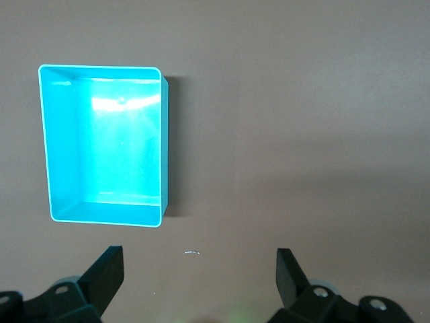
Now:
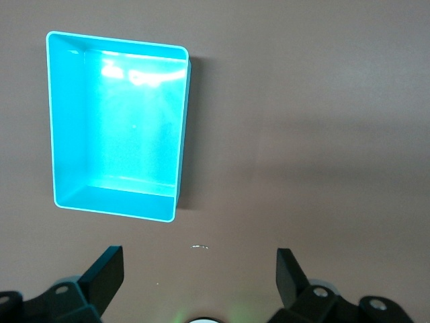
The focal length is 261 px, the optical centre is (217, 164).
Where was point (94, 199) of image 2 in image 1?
[87, 212]
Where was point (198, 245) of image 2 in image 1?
[191, 251]
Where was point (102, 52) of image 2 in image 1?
[89, 80]
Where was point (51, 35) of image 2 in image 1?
[42, 68]
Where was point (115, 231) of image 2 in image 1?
[110, 244]
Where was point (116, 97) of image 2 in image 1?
[104, 118]
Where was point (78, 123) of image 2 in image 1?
[70, 144]
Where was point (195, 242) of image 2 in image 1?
[188, 248]
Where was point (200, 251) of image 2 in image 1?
[193, 256]
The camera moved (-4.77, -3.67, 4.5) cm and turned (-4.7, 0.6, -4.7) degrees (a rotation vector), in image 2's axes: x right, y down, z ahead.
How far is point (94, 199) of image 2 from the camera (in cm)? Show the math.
Match in image 1: (87, 212)
Lens distortion: small
Without the rotation = (87, 212) rotated by (4.7, -0.6, 4.7) degrees = (82, 180)
Disparity in y = 180 - 199 = -19 px
Pixels from centre = 180 - 164 = 16 px
Depth = (focal length × move down - pixels from centre × move ahead) / disparity = (261 × (-3.67) - 16 × 4.5) / (-19) = (-957.87 - 72) / (-19) = -1029.87 / (-19) = 54.2 cm
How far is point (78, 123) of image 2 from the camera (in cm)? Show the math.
Match in image 1: (70, 144)
Lens distortion: small
Without the rotation = (70, 144) rotated by (4.7, -0.6, 4.7) degrees = (68, 110)
Disparity in y = 110 - 123 = -13 px
Pixels from centre = 110 - 164 = -54 px
Depth = (focal length × move down - pixels from centre × move ahead) / disparity = (261 × (-3.67) - (-54) × 4.5) / (-13) = (-957.87 - (-243)) / (-13) = -714.87 / (-13) = 55.0 cm
